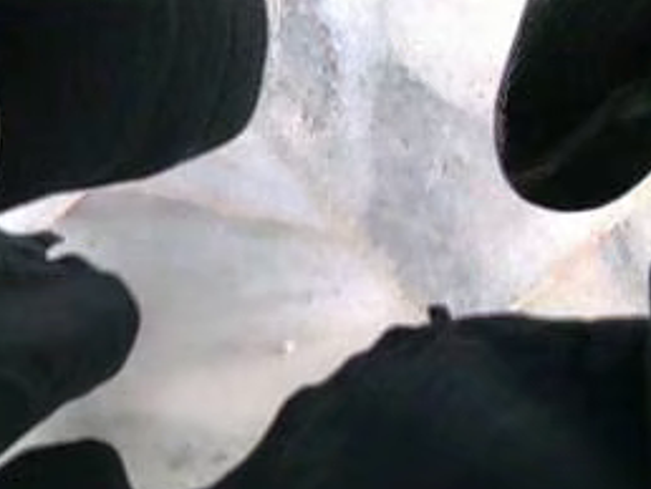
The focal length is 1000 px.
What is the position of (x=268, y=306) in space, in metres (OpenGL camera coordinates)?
(-0.038, -0.040, -0.647)

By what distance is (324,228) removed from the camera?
647 millimetres

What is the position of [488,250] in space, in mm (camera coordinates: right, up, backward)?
(103, -4, -666)

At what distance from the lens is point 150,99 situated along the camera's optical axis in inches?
5.19

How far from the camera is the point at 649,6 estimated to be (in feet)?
0.232

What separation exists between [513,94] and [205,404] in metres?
0.567

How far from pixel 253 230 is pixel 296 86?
95 millimetres

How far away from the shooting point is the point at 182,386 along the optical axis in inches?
25.35

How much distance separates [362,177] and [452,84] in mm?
82

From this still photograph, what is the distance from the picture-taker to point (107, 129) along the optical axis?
0.127 meters

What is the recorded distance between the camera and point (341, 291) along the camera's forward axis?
0.653m

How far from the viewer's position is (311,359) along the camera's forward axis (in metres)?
0.655

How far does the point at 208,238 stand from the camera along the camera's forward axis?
2.082 feet

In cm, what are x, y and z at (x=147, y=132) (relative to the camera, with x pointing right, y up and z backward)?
(-2.5, 1.6, -13.9)

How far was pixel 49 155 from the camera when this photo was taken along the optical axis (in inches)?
4.67
